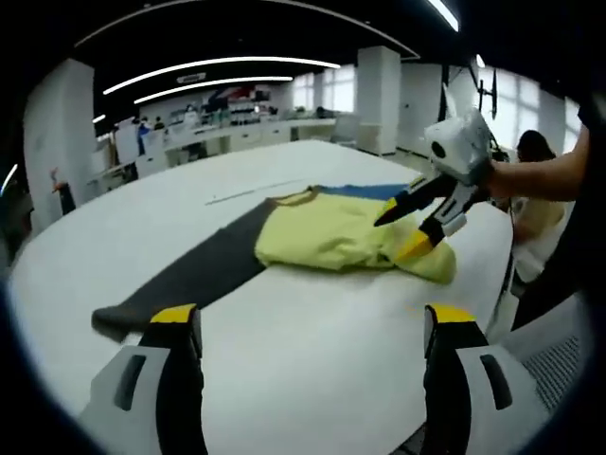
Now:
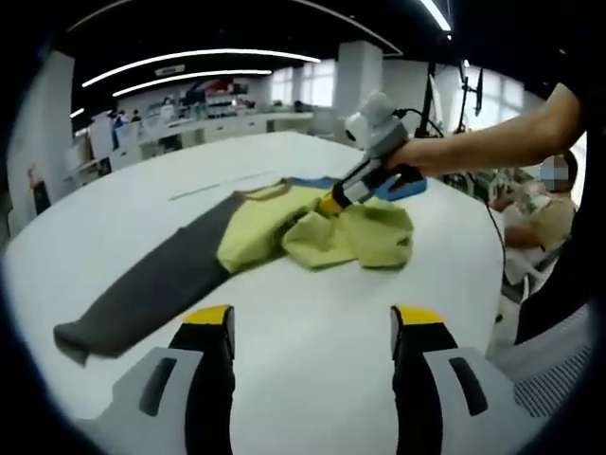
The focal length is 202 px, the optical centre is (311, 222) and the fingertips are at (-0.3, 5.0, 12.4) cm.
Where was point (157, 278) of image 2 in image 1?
[201, 270]
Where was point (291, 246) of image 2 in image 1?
[321, 246]
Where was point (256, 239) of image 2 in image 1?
[291, 240]
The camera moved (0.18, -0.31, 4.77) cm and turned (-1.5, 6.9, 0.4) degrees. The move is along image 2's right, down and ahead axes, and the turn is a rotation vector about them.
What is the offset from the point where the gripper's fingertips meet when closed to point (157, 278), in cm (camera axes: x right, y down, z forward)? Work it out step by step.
In image 1: (201, 270)
Lens distortion: too large to triangulate
Estimated depth ≈ 19.3 cm
Right of the camera ≈ -19.5 cm
Down from the camera ≈ 7.1 cm
Offset = (right, down, depth) - fingertips = (-19.5, 7.1, 19.3) - (-0.3, 5.0, 12.4) = (-19.2, 2.1, 6.9) cm
Between the fingers? no
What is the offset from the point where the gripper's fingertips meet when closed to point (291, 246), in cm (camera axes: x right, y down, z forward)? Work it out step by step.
In image 1: (321, 246)
Lens distortion: small
Corrected for the turn = (321, 246) rotated by (1.5, -6.9, -0.4) degrees = (297, 241)
Shift in x = 297 - 291 = 6 px, too small to triangulate
Estimated depth ≈ 24.6 cm
Right of the camera = (x - centre x) * depth / focal length = (291 - 311) * 24.6 / 202 = -2.4 cm
Down from the camera = (y - centre y) * depth / focal length = (246 - 222) * 24.6 / 202 = 2.9 cm
Offset = (right, down, depth) - fingertips = (-2.4, 2.9, 24.6) - (-0.3, 5.0, 12.4) = (-2.1, -2.1, 12.2) cm
Between the fingers? no
